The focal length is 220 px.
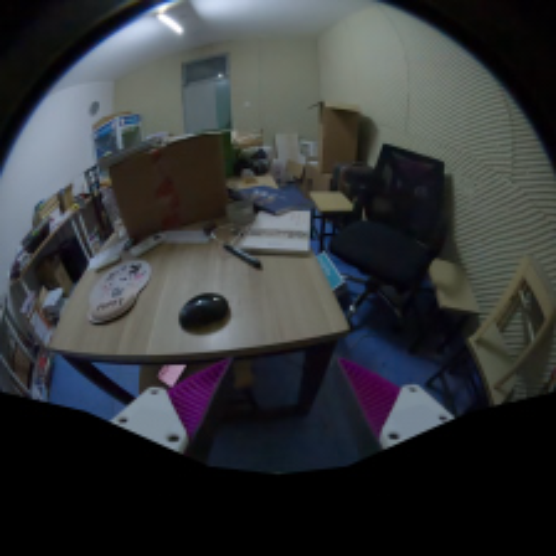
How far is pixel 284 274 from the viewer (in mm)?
497

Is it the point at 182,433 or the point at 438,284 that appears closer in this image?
the point at 182,433

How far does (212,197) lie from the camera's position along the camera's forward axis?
705mm

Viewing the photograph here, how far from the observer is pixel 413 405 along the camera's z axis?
0.07m

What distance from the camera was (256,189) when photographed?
0.91 metres

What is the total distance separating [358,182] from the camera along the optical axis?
1696 millimetres

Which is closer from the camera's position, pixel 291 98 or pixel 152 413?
pixel 152 413

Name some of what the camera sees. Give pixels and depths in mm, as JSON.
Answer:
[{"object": "wooden desk", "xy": [274, 304], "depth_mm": 429}, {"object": "cardboard box", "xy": [167, 179], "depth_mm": 607}, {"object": "dark mouse", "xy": [204, 311], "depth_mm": 389}, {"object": "black office chair", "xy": [398, 219], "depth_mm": 1194}]

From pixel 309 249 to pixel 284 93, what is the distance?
385.6 centimetres

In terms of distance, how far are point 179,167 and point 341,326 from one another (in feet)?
2.19

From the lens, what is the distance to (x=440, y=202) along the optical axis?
96.0 centimetres

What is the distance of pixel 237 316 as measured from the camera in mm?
407

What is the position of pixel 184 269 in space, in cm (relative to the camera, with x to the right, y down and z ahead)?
(-24.4, -2.1, 53.1)

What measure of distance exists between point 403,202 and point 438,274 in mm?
506

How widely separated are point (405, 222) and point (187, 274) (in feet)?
4.13

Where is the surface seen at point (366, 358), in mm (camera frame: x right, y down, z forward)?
(484, 448, 1071)

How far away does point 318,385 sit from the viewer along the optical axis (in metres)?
0.63

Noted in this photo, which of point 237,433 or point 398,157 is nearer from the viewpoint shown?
point 237,433
